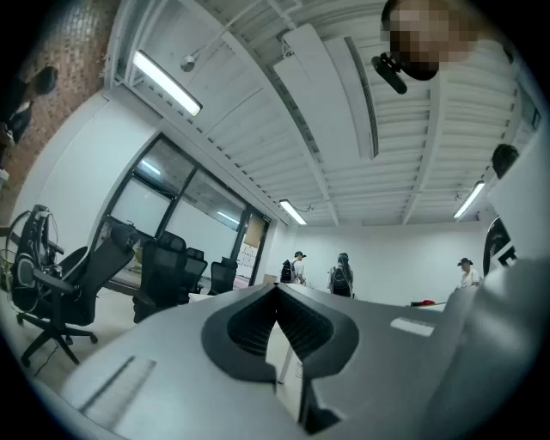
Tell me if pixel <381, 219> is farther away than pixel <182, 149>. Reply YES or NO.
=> YES
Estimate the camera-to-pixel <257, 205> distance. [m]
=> 3.53 meters
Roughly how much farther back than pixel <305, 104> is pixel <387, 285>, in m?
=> 1.26 meters
